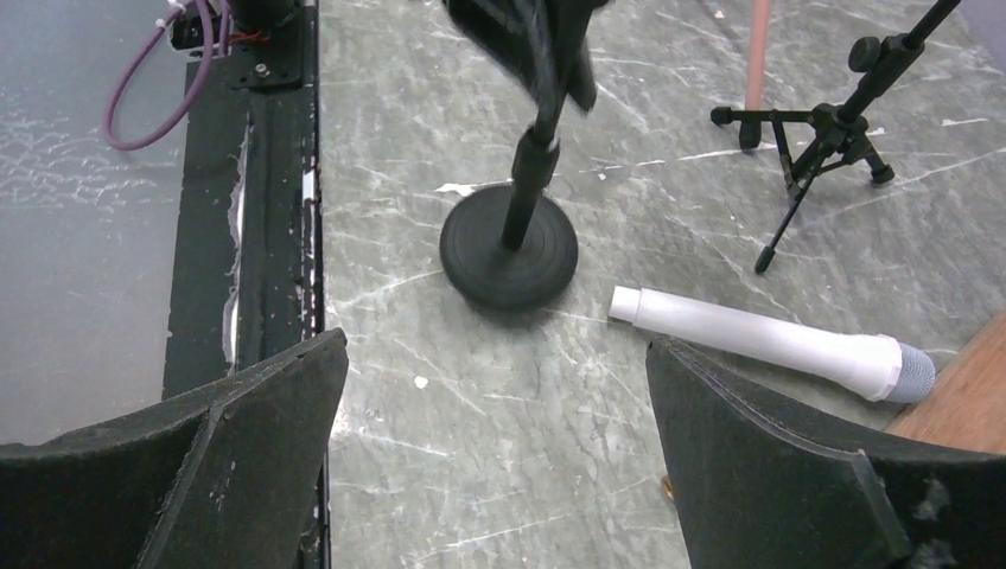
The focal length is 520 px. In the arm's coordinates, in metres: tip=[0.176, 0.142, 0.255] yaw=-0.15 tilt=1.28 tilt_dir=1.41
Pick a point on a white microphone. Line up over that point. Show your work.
White microphone: pixel (759, 341)
Where the gripper would land: (500, 445)
Offset right in the image ≈ 0.192 m
Offset up in the image ≈ 0.070 m
Image right, in the arm's axes = (cos(yaw), sin(yaw)) = (cos(-0.15), sin(-0.15)) = (0.989, -0.149)
Image up, in the arm's axes = (-sin(yaw), cos(yaw)) = (0.149, 0.989)
Move = offset right * image right + offset up * image up = 0.192 * (0.989, -0.149) + 0.070 * (0.149, 0.989) = (0.200, 0.041) m
Target = tip + move = (0.176, 0.142) + (0.200, 0.041) = (0.376, 0.183) m
Length of the move = sqrt(0.200^2 + 0.041^2) = 0.204 m
Lined up before the move (within 0.02 m)? 0.204 >= 0.02, so no
